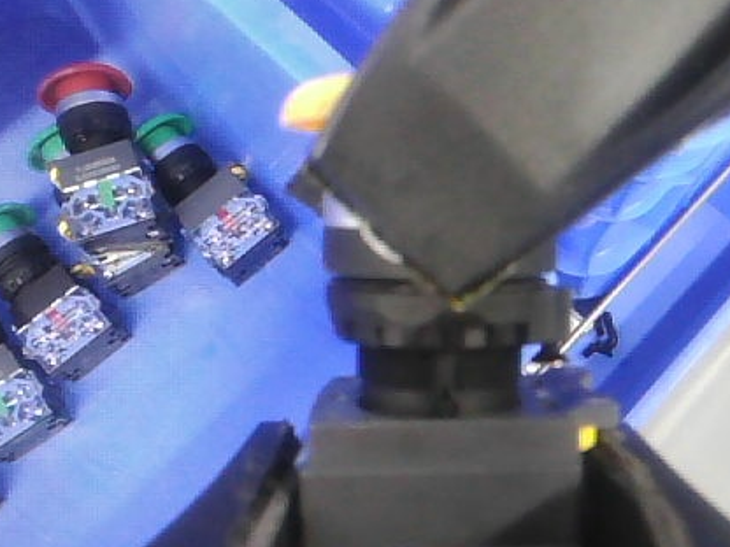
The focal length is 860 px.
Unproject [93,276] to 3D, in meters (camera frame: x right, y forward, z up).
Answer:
(-0.121, 0.401, -0.001)

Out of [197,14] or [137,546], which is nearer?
[197,14]

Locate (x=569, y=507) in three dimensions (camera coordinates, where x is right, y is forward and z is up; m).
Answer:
(0.023, 0.094, -0.026)

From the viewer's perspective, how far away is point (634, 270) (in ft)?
1.322

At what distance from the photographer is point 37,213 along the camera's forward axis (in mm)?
423

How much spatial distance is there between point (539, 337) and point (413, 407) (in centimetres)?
1.7

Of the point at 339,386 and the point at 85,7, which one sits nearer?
the point at 339,386

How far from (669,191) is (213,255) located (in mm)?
196

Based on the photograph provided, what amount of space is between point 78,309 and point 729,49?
34.2 cm

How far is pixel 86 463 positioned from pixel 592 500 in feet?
1.078

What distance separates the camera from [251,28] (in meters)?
0.267

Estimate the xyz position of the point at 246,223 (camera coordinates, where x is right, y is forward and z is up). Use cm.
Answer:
(-5.2, 38.7, 2.2)

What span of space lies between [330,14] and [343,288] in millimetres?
227

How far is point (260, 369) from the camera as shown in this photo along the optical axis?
0.395m

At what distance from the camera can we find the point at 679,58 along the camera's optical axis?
0.076 meters

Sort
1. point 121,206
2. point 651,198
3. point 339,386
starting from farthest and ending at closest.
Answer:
point 121,206 > point 651,198 > point 339,386

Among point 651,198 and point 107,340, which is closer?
point 651,198

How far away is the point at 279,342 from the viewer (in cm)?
39.7

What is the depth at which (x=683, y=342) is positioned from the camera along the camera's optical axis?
851 millimetres

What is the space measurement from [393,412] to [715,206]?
1005 millimetres

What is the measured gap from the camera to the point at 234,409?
1.279 ft

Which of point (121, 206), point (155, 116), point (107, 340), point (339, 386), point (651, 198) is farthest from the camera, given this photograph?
point (155, 116)

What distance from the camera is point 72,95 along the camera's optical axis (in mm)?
376
